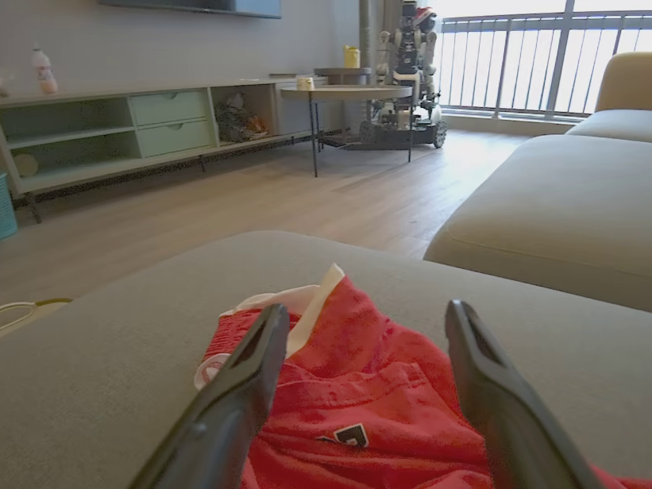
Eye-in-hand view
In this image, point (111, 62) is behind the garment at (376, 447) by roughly 1.9 m.
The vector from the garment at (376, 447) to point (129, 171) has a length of 2.5 m.
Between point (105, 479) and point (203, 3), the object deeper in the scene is point (203, 3).
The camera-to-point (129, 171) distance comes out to 2.3 m.
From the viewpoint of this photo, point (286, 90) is 2.2 m away.
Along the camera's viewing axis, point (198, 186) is 2.2 m out.
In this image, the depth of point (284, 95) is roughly 2.3 m.
